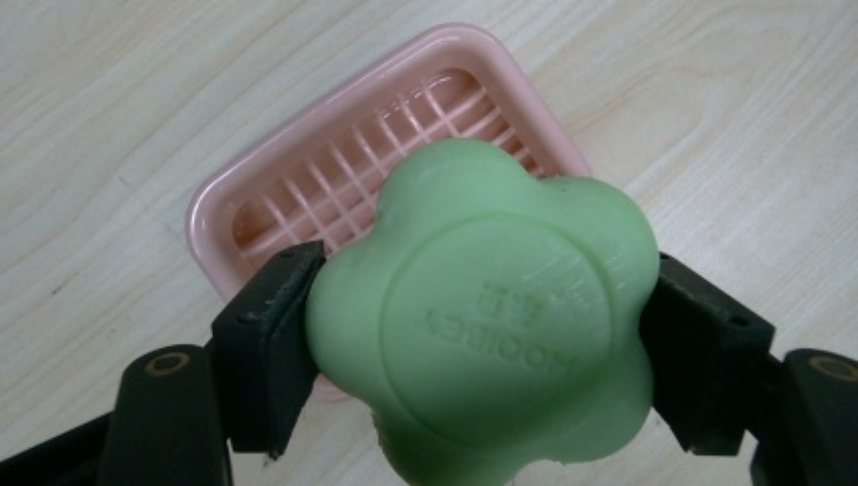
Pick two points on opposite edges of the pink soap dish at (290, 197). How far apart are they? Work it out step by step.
Physical size ~ 12.1 cm
Opposite edges: (188, 213), (534, 93)
Apparent size = sqrt((534 - 188)**2 + (213 - 93)**2) = 366 px
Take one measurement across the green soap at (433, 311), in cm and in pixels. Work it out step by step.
Physical size ~ 5.6 cm
Opposite edges: (308, 311), (638, 311)
Apparent size = 638 - 308 = 330 px
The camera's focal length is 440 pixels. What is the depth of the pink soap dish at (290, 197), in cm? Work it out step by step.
Distance = focal length * physical size / apparent size = 440 * 12.1 / 366 = 14.5 cm
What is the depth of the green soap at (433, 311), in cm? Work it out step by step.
Distance = focal length * physical size / apparent size = 440 * 5.6 / 330 = 7.5 cm
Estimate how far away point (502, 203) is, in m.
0.069
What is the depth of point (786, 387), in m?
0.062
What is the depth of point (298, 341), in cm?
7.7
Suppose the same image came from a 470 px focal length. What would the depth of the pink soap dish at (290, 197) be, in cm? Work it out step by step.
Distance = focal length * physical size / apparent size = 470 * 12.1 / 366 = 15.5 cm
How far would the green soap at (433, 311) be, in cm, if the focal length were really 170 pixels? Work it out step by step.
Distance = focal length * physical size / apparent size = 170 * 5.6 / 330 = 2.9 cm
